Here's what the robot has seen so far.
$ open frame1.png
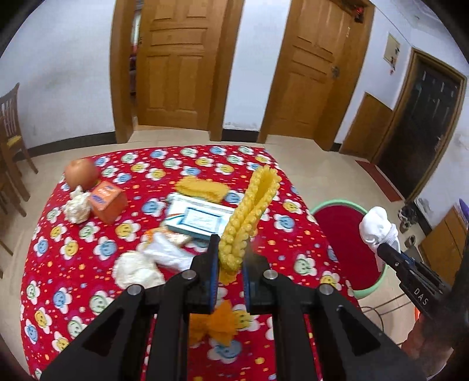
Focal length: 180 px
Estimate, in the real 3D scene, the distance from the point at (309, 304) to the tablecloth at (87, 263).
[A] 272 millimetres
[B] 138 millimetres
[A] 272 millimetres

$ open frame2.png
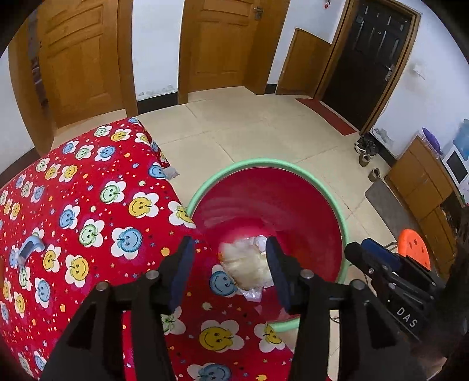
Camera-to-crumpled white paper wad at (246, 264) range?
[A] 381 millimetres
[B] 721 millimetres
[A] 381 millimetres

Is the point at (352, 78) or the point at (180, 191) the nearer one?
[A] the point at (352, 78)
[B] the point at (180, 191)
[B] the point at (180, 191)

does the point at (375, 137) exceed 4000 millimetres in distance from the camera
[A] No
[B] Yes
[A] No

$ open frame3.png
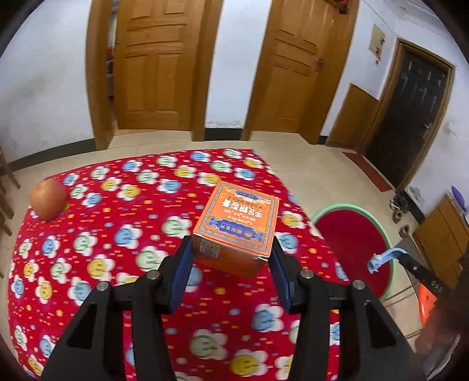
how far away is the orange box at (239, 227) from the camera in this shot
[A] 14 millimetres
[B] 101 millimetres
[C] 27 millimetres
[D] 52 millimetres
[B] 101 millimetres

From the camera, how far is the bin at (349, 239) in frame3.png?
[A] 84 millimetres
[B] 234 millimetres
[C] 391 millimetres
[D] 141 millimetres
[C] 391 millimetres

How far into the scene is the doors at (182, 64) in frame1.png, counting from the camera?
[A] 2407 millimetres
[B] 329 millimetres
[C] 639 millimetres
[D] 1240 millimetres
[D] 1240 millimetres

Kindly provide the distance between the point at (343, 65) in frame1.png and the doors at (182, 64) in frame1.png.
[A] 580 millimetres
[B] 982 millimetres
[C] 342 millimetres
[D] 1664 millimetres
[D] 1664 millimetres

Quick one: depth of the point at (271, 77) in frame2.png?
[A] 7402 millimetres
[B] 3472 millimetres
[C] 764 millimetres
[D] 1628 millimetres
[D] 1628 millimetres

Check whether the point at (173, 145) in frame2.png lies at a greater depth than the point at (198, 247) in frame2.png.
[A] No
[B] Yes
[B] Yes

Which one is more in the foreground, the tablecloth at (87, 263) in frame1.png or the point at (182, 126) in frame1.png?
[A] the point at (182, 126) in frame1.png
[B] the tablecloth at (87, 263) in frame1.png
[B] the tablecloth at (87, 263) in frame1.png

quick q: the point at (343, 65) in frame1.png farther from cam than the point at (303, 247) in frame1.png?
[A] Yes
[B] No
[A] Yes

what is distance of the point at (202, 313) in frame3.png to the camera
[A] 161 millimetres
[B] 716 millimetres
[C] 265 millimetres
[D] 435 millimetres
[A] 161 millimetres

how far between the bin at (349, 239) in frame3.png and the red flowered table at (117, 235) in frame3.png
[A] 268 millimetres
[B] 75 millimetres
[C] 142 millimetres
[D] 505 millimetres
[D] 505 millimetres

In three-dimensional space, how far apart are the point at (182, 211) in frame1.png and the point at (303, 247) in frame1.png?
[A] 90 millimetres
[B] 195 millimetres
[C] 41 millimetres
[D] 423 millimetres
[B] 195 millimetres

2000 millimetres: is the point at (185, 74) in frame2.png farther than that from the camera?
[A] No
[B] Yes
[A] No

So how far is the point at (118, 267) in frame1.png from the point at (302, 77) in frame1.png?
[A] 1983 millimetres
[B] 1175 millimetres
[A] 1983 millimetres

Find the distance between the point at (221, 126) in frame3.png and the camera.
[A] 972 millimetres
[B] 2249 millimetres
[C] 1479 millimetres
[C] 1479 millimetres

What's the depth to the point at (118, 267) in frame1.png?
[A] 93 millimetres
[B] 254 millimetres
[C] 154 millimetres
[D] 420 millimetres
[C] 154 millimetres

